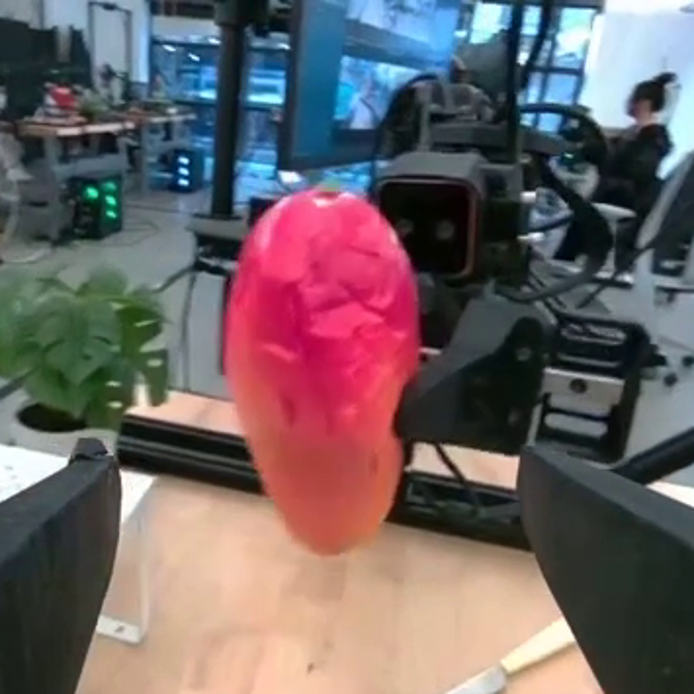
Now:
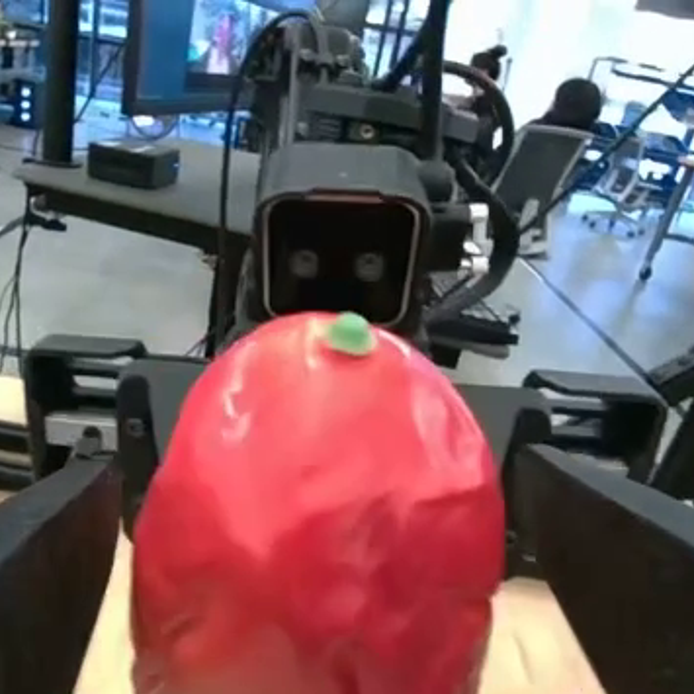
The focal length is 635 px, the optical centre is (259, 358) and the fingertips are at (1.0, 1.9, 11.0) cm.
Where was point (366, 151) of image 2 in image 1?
[449, 156]
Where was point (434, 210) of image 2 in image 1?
[493, 193]
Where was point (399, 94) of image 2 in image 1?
[500, 125]
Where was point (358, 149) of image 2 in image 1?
[444, 155]
